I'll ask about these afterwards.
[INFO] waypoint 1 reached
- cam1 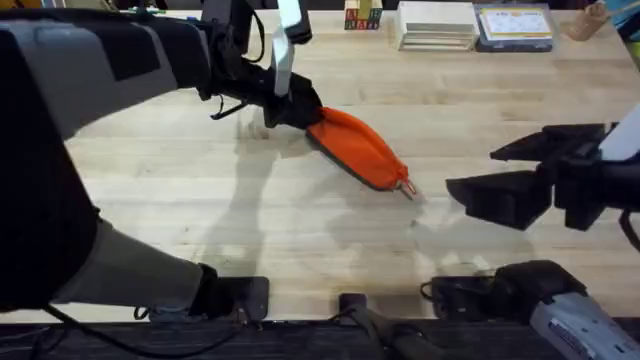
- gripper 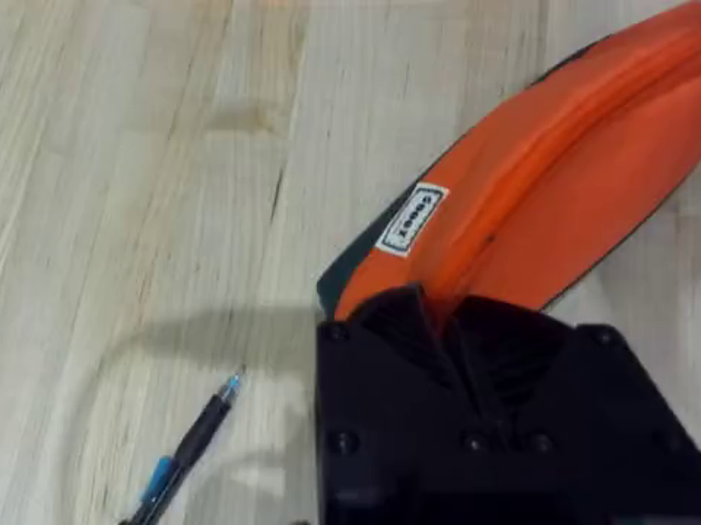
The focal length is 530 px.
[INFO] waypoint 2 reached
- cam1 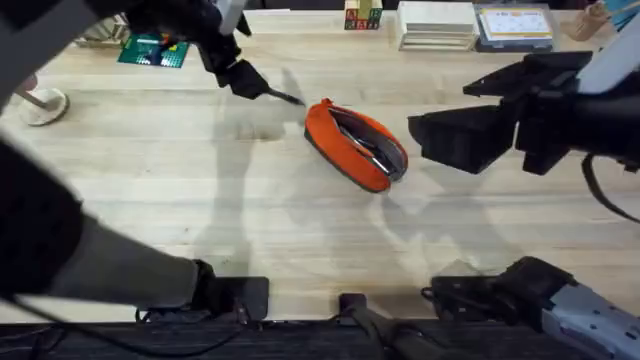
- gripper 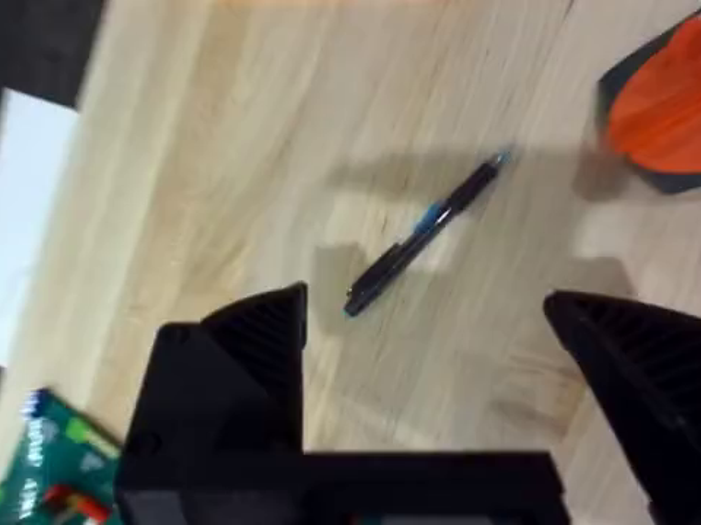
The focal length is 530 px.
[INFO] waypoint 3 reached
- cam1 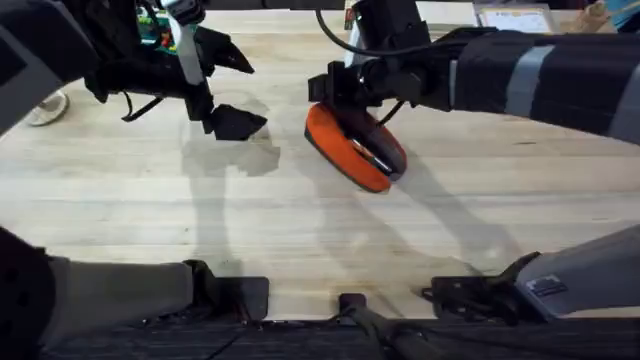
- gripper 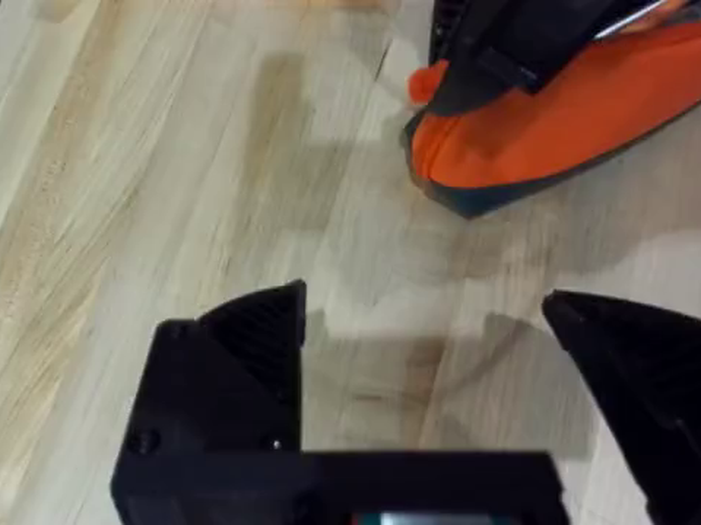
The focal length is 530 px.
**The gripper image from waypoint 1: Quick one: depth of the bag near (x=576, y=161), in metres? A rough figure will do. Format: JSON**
{"result_m": 0.20}

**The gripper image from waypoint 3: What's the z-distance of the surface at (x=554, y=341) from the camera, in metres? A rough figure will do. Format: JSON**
{"result_m": 0.32}

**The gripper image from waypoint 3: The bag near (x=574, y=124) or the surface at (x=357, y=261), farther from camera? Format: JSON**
{"result": "surface at (x=357, y=261)"}

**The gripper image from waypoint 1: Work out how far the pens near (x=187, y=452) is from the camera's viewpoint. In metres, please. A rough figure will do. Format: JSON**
{"result_m": 0.25}

